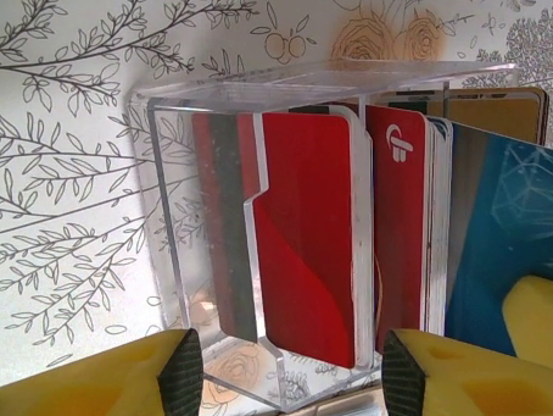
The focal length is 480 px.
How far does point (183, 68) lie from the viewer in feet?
0.505

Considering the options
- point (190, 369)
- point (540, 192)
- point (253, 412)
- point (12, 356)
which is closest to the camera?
point (190, 369)

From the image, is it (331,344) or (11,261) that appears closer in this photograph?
(11,261)

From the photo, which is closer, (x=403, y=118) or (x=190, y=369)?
(x=190, y=369)

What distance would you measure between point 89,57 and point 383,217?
0.098m

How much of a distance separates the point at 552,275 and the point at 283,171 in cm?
8.1

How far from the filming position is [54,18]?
12.7 centimetres

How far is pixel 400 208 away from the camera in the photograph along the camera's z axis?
13.8 cm

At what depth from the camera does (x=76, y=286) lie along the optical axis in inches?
6.02

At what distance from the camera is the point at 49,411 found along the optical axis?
6.8 cm

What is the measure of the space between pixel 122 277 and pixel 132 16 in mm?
84

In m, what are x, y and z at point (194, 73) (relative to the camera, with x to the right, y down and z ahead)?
(-0.027, -0.045, 0.157)

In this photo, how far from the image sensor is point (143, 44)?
5.67 inches

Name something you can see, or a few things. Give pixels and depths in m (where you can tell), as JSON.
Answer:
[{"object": "blue card", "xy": [537, 237], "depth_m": 0.130}, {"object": "clear rack", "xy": [174, 225]}, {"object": "credit cards", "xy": [306, 237]}]

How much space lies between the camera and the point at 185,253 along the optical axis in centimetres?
17.4

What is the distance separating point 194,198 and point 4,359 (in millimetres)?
75

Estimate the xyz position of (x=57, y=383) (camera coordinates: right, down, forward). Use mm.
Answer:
(-32, 26, 72)

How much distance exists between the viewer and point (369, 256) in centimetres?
14.6
